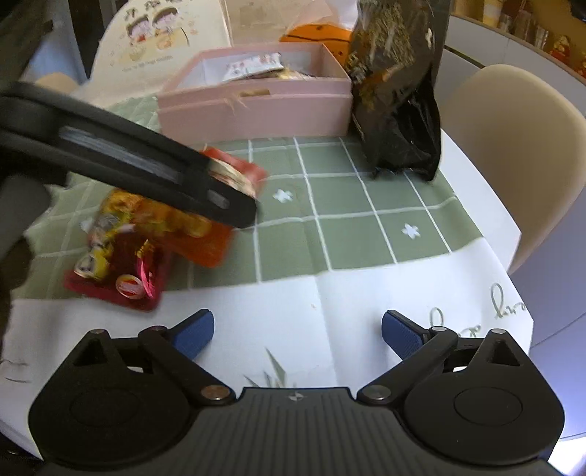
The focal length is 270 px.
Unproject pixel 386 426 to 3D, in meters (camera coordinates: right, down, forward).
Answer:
(0.018, 0.036, 0.044)

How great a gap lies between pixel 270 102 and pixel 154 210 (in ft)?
0.525

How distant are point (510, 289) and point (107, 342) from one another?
22.8 cm

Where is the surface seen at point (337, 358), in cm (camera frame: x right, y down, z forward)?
(2.3, 6.3, 14.5)

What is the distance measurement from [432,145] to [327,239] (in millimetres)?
128

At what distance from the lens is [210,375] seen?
0.063m

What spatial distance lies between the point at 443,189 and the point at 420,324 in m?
0.140

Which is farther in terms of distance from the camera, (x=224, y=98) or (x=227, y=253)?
(x=224, y=98)

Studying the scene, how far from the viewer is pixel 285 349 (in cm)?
14.8

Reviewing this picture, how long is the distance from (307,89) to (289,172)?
0.086 m

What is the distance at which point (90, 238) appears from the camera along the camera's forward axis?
0.178m

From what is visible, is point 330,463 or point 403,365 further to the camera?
point 403,365

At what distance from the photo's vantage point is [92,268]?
0.158 meters

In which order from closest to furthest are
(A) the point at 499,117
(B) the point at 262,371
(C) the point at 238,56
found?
1. (B) the point at 262,371
2. (C) the point at 238,56
3. (A) the point at 499,117

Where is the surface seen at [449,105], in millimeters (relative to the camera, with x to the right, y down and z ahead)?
(376, -352, 533)

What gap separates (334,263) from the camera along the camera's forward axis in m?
0.183

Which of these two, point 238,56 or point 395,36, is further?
point 238,56

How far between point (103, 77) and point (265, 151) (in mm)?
472

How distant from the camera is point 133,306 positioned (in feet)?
0.514

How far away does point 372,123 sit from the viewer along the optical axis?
20.7 centimetres

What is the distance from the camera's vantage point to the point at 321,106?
24.5 centimetres

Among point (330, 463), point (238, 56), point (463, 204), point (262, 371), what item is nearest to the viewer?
point (330, 463)

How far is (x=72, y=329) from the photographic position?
0.144 metres
